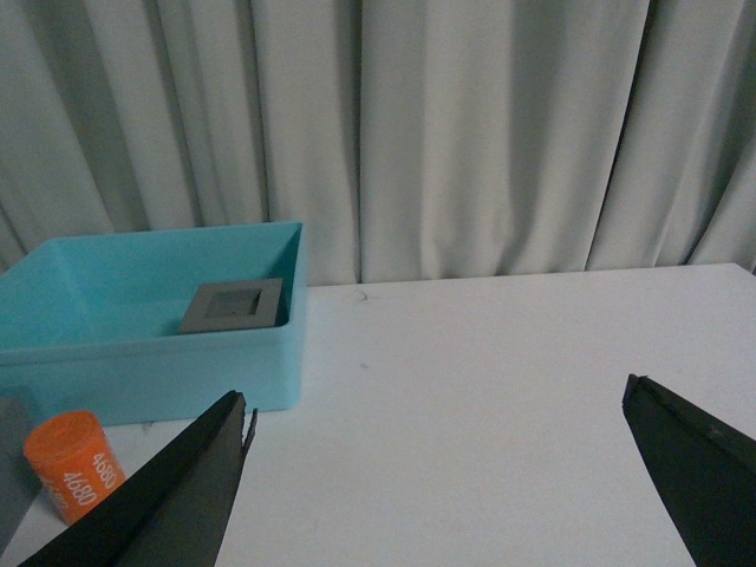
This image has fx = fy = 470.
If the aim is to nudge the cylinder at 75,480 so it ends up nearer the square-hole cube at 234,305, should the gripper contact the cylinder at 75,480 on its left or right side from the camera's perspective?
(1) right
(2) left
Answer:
2
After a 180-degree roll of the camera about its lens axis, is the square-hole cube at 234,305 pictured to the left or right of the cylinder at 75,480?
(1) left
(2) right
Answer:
1
